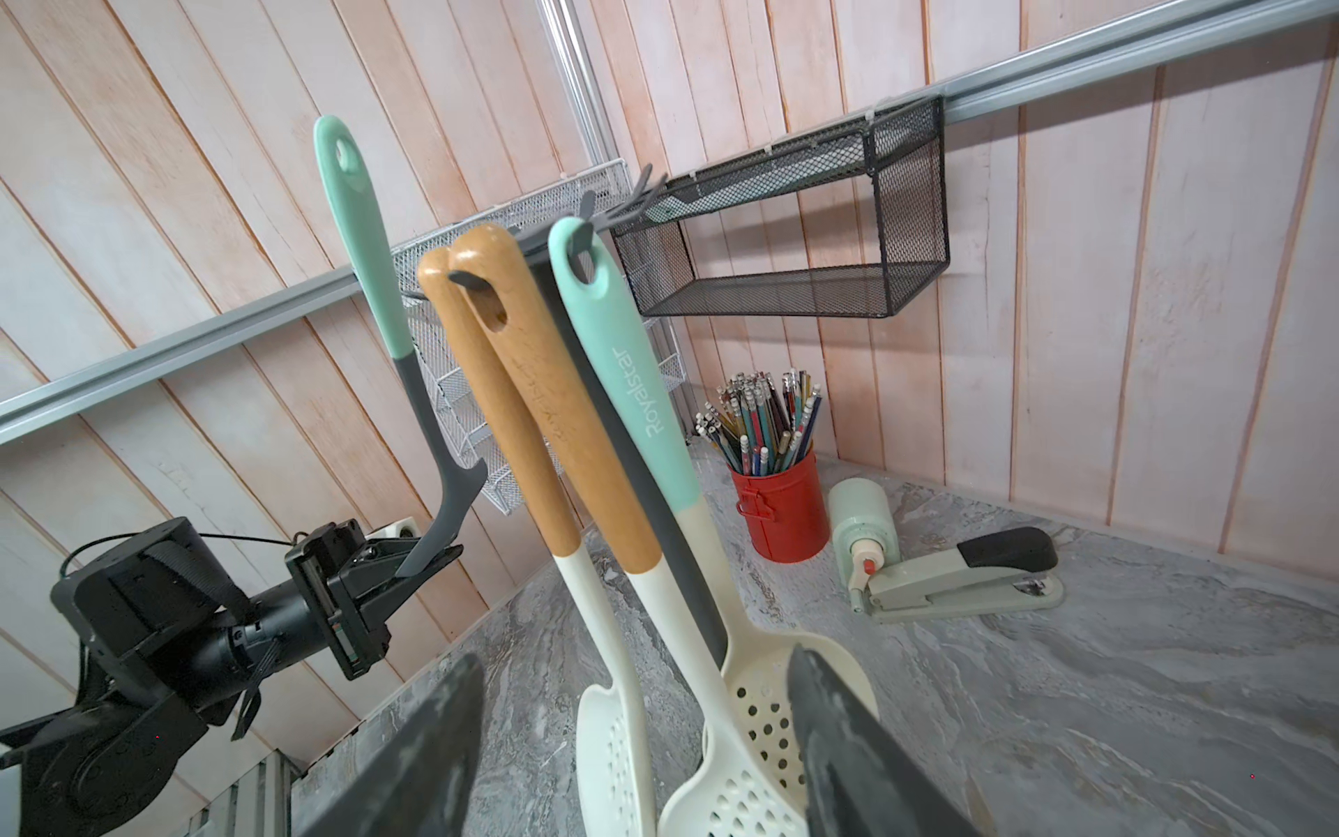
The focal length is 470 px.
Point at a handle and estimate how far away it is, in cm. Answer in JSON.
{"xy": [504, 298], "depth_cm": 14.4}
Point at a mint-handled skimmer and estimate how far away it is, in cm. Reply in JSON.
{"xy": [602, 309], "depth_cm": 15.1}
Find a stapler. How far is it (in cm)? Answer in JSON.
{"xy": [987, 577], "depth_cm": 40.1}
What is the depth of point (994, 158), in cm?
40.5
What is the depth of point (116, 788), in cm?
25.5
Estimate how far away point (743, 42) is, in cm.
51.4
